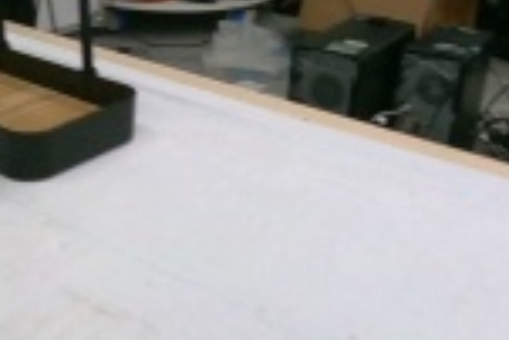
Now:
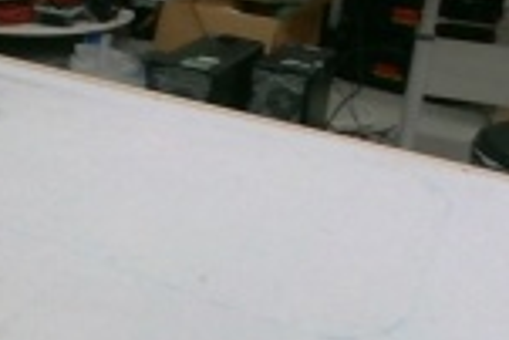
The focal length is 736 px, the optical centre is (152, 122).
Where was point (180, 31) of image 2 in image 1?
[326, 11]
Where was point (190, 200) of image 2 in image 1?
[340, 244]
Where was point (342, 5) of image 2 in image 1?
out of view
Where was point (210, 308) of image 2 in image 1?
out of view
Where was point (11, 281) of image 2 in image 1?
[165, 329]
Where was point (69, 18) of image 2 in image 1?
out of view
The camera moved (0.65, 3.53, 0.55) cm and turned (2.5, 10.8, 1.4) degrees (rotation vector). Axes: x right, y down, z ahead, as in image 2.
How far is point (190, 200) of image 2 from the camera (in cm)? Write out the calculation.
Same point in image 1: (340, 244)
Lens distortion: small
Corrected for the turn = (340, 244) rotated by (-2.5, -10.8, -1.4) degrees = (201, 270)
Shift in y = 270 − 200 = 70 px
Pixels from centre = 270 − 122 = 148 px
Depth = (focal length × move down − pixels from centre × move ahead) ÷ shift = (736 × 3.53 − 148 × 0.55) ÷ 70 = (2598.08 − 81.4) ÷ 70 = 2516.68 ÷ 70 = 36.0 cm
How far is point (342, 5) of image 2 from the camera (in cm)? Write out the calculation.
Same point in image 1: out of view, so can't triangulate
Depth ≈ 278.2 cm
